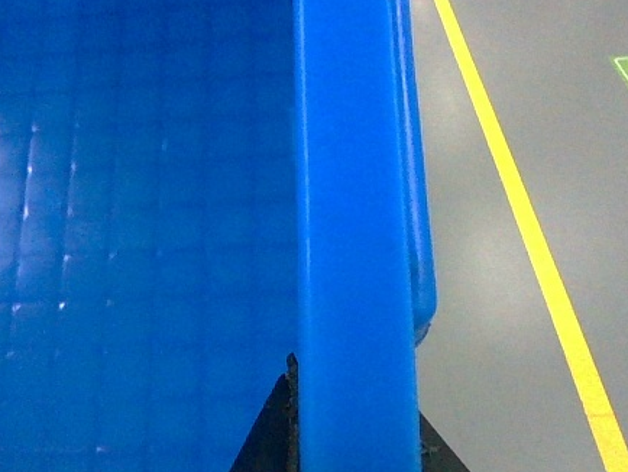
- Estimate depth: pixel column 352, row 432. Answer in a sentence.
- The depth of pixel column 352, row 432 is 7.3 centimetres.
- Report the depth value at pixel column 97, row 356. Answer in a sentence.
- Relative to the camera, pixel column 97, row 356 sits at a depth of 23.6 centimetres.
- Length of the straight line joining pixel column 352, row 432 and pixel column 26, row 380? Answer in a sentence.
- The segment joining pixel column 352, row 432 and pixel column 26, row 380 has a length of 20.7 centimetres.
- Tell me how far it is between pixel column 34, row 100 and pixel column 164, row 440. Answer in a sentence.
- Between pixel column 34, row 100 and pixel column 164, row 440, the distance is 17.5 centimetres.
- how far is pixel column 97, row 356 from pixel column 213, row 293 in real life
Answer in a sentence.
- The direct distance between pixel column 213, row 293 and pixel column 97, row 356 works out to 5.5 centimetres.
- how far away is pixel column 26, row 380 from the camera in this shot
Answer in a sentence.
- In this image, the depth of pixel column 26, row 380 is roughly 23.4 centimetres.
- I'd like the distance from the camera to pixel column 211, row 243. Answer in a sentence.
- The camera sees pixel column 211, row 243 at a depth of 25.0 centimetres.
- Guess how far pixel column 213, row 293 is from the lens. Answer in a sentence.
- Pixel column 213, row 293 appears at a camera distance of 24.3 centimetres.
